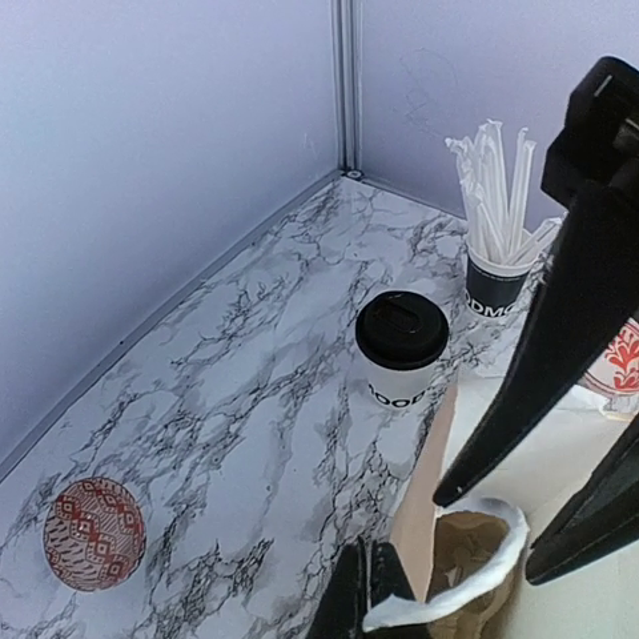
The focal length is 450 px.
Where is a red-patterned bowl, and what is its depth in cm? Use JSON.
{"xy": [95, 538], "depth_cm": 37.9}
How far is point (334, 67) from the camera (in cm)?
69.7
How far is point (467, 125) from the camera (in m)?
0.674
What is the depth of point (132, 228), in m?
0.518
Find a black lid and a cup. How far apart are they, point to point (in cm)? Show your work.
Black lid: at (402, 329), depth ≈ 41.1 cm
Cup: at (494, 285), depth ≈ 51.3 cm
Offset across the image ≈ 12.9 cm
Depth offset = 51.3 − 41.1 = 10.2 cm
Distance = √(offset across the image² + depth offset²) = √(12.9² + 10.2²) = 16.4 cm
